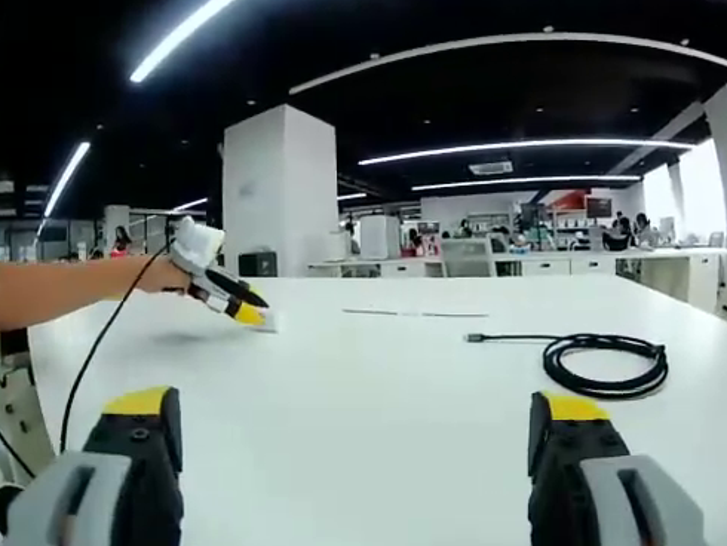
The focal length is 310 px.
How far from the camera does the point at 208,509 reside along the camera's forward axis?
0.116 m

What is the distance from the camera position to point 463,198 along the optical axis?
538.9cm

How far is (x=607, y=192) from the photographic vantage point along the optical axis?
469.7 centimetres

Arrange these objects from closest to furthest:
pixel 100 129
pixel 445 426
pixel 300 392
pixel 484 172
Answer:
pixel 445 426 → pixel 300 392 → pixel 100 129 → pixel 484 172

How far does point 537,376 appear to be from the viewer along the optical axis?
0.875ft

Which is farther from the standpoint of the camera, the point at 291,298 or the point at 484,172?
the point at 484,172

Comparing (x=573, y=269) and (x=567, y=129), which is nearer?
(x=573, y=269)

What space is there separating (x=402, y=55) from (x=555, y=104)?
7.440ft

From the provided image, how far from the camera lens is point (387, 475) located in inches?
6.20

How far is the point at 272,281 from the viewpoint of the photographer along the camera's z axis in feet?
4.643

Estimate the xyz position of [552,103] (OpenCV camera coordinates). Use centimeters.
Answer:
(246.0, -214.5, 305.7)

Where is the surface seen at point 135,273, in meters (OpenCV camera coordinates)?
(-0.328, 0.004, 0.367)

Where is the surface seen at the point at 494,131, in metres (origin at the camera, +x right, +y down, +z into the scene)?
(2.015, -2.128, 4.125)

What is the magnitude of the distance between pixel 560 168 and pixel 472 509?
636.9 cm

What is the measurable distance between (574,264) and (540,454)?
255.7 centimetres

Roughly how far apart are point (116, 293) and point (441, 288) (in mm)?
820

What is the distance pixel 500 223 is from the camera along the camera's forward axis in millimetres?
5192

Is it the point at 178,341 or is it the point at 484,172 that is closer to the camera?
the point at 178,341

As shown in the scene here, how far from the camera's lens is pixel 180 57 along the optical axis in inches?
78.14

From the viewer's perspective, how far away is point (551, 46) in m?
2.004

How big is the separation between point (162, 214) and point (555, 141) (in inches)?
290.80

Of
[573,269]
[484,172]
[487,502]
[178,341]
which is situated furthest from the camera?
[484,172]

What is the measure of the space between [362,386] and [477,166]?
5575 millimetres
